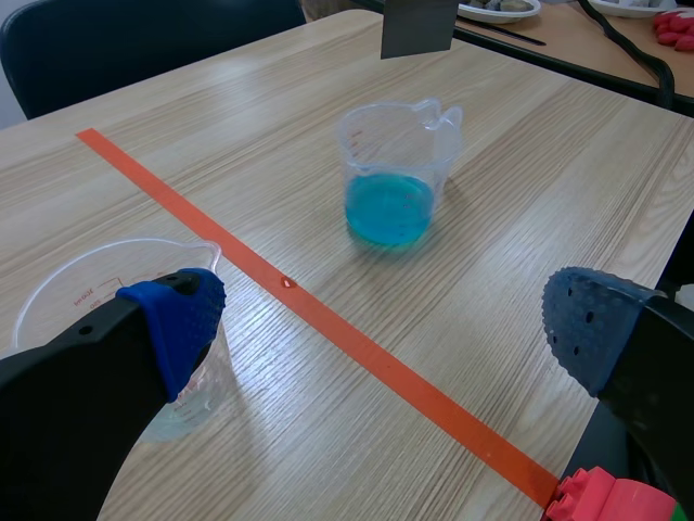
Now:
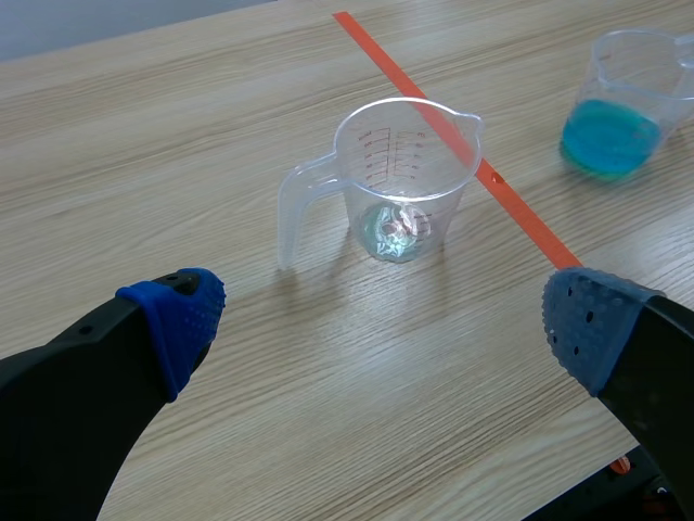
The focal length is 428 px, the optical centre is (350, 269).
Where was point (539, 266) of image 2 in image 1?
[352, 378]
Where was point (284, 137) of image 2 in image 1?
[14, 303]
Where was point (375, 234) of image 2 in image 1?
hidden
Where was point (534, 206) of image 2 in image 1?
[333, 305]
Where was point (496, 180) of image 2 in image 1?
[287, 285]
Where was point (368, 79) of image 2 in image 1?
[123, 202]
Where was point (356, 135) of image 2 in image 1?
[67, 302]
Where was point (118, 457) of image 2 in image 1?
on the gripper
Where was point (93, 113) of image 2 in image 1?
out of view
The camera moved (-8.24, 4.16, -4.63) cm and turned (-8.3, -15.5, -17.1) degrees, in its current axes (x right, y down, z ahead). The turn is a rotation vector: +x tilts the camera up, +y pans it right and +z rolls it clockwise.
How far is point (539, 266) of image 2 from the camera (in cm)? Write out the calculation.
In image 1: (352, 378)
Lens distortion: small
With the camera's turn undone = (352, 378) rotated by (8.3, 15.5, 17.1) degrees = (444, 330)
Parallax in x = 444 - 539 = -95 px
Pixels from centre = 444 - 350 = 94 px
Depth = (focal length * move right - pixels from centre * move ahead) / parallax = (428 * (-8.24) - 94 * (-4.63)) / (-95) = (-3526.72 - (-435.22)) / (-95) = -3091.5 / (-95) = 32.5 cm
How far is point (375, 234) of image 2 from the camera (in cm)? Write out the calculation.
In image 1: hidden, so can't triangulate
Depth by eye ≈ 29.6 cm
